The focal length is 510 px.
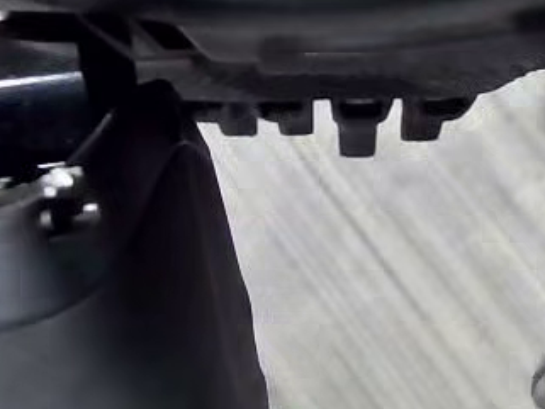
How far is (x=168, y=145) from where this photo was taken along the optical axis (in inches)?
2.56

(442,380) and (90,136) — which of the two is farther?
(442,380)

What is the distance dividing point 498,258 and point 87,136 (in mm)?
610

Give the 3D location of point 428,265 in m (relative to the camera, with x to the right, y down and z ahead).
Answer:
(0.188, 0.074, 0.615)

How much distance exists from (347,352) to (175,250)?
2.070 ft

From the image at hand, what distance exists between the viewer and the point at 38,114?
5.7cm

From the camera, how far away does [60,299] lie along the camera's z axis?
0.159ft

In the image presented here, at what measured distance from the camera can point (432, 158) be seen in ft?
1.97

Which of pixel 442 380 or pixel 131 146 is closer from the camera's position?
pixel 131 146

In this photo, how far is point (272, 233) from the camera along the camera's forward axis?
671 mm

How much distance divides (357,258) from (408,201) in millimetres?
96

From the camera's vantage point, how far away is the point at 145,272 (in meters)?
0.06

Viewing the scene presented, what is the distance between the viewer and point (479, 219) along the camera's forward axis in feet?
1.95

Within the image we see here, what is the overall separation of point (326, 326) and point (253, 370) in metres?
0.59

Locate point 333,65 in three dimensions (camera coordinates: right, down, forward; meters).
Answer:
(0.008, -0.018, 0.067)

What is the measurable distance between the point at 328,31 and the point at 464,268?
0.60 metres

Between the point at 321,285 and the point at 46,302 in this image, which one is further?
the point at 321,285

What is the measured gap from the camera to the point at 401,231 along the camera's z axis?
2.033 feet

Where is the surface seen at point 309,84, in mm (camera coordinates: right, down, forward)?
(6, -19, 80)

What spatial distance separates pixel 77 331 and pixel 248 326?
4.4cm

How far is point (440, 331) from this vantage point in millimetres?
620
